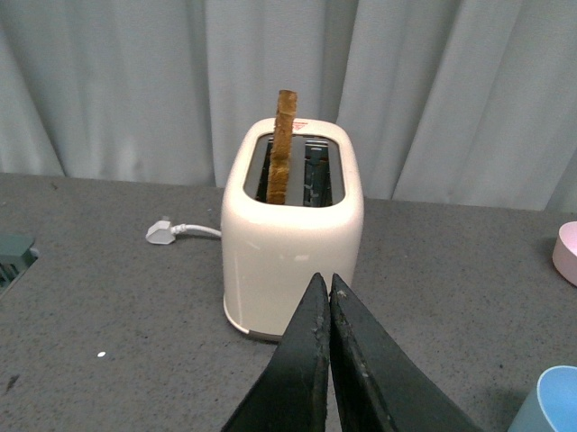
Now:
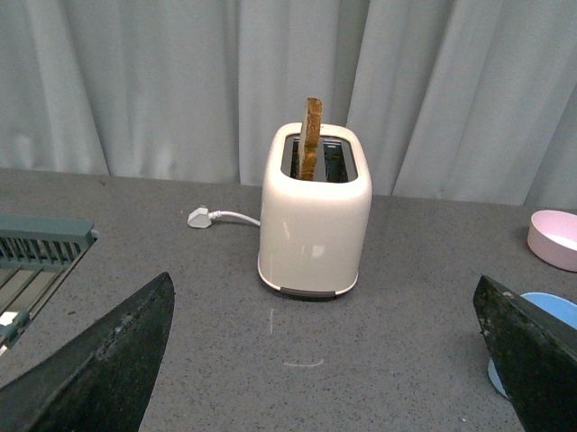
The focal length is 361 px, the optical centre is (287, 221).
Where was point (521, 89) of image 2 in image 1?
[551, 74]
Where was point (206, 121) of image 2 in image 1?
[171, 114]
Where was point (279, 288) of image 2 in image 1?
[247, 331]
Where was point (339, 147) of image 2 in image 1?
[325, 149]
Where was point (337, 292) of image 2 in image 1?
hidden
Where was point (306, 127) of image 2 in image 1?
[275, 131]
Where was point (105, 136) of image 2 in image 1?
[55, 131]
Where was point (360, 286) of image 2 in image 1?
hidden
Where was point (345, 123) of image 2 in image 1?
[337, 116]
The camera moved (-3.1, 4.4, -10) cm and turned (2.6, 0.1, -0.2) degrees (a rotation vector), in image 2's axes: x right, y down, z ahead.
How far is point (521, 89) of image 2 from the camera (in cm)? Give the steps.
In image 1: (551, 74)
Lens distortion: small
Without the rotation = (551, 74) rotated by (-2.6, -0.1, 0.2) degrees = (546, 94)
Disparity in x = 546 - 521 = 25 px
Pixels from centre = 546 - 287 = 259 px
Depth = (focal length * move right - pixels from centre * move ahead) / disparity = (361 * (-3.1) - 259 * (-10)) / 25 = (-1119.1 - (-2590)) / 25 = 1470.9 / 25 = 58.8 cm
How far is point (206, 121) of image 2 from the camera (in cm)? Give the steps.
In image 1: (171, 114)
Lens distortion: small
Without the rotation = (171, 114) rotated by (-2.6, -0.1, 0.2) degrees = (172, 131)
Disparity in x = 172 - 206 = -34 px
Pixels from centre = 172 - 287 = -115 px
Depth = (focal length * move right - pixels from centre * move ahead) / disparity = (361 * (-3.1) - (-115) * (-10)) / (-34) = (-1119.1 - 1150) / (-34) = -2269.1 / (-34) = 66.7 cm
